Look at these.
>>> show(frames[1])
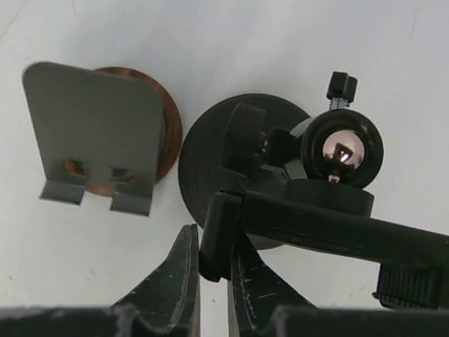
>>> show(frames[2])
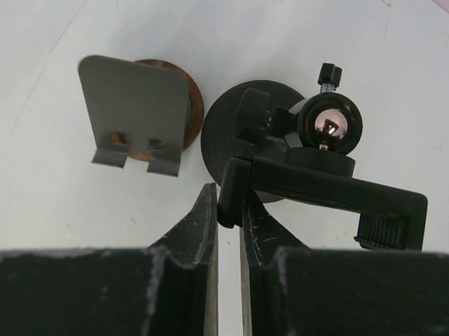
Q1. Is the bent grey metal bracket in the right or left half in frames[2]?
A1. left

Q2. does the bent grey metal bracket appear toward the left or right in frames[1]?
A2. left

